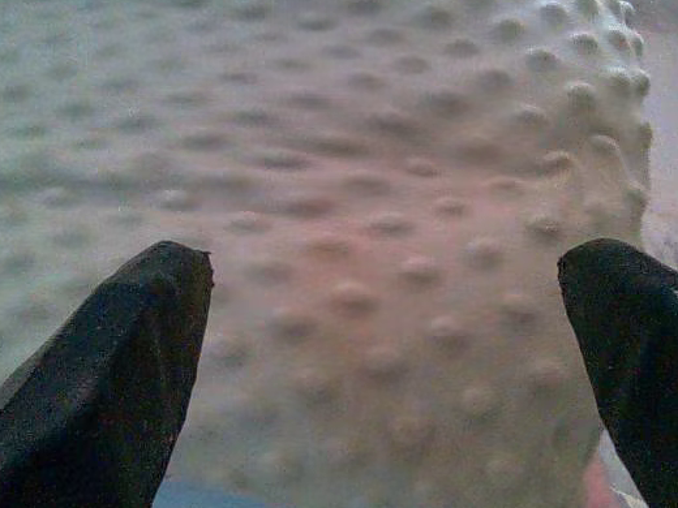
Estimate depth: the bumpy pillow seen at <361, 207>. Measure in inches.
About 5.7 inches.

Estimate depth: pixel <519, 236>. Measure in inches.
About 5.4 inches.

Estimate depth: pixel <5, 353>. Measure in inches.
About 5.2 inches.

Estimate depth: pixel <446, 271>. Measure in inches.
About 5.3 inches.

Estimate depth: pixel <398, 48>. Measure in inches.
About 6.5 inches.

Estimate depth: pixel <72, 352>. Measure in inches.
About 2.6 inches.

Tell me the distance between the camera and pixel <387, 453>. Measure in inches.
About 4.8 inches.

